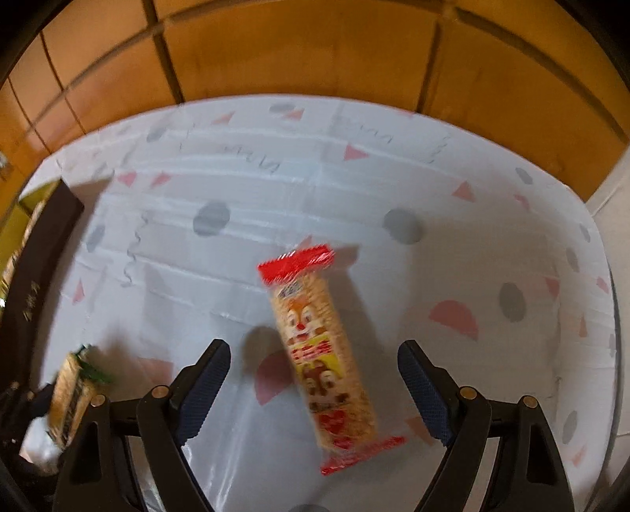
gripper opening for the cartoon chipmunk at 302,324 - 1.6cm
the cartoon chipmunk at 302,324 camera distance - 11.2cm
